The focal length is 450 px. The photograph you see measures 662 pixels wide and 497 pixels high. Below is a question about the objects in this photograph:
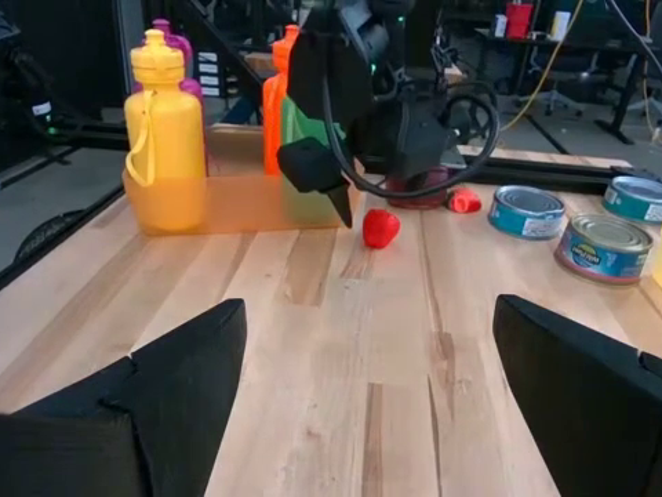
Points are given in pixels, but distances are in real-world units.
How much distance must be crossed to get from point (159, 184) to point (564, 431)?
436mm

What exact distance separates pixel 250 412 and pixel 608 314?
0.329 metres

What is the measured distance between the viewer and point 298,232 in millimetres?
509

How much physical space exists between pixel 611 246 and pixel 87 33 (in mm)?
3622

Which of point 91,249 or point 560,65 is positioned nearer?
point 91,249

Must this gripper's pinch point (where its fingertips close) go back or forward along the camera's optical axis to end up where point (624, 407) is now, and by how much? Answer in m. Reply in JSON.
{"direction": "back", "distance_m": 0.044}

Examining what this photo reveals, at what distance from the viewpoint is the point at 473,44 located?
371.3cm

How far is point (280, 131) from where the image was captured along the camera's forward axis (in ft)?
1.647

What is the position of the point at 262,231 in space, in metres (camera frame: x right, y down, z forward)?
(-0.076, -0.019, 0.504)

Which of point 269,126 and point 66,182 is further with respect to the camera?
point 66,182

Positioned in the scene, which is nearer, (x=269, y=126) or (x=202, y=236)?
(x=202, y=236)

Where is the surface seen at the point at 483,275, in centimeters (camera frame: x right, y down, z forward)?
(15.4, 2.7, 45.0)

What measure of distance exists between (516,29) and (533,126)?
797 mm

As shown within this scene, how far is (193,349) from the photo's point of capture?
0.078m

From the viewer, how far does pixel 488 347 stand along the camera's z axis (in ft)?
1.181

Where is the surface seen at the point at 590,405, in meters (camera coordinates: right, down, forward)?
(0.043, 0.026, 0.072)

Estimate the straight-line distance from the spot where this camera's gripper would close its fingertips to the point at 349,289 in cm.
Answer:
31.0

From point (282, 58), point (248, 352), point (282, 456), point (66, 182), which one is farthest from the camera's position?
point (66, 182)

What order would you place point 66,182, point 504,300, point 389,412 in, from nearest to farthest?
point 504,300
point 389,412
point 66,182

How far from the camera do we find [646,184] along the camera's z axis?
1.968 ft

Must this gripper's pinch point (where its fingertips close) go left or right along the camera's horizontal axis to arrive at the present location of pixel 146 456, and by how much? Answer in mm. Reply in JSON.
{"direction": "left", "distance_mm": 38}

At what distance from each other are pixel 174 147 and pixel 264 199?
0.104 meters

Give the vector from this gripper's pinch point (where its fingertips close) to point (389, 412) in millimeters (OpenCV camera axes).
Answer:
(27, 92, 191)

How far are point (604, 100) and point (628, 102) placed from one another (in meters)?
0.440

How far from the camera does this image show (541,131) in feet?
11.204

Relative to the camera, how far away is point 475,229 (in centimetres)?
53.4

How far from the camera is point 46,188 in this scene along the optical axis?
261.0cm
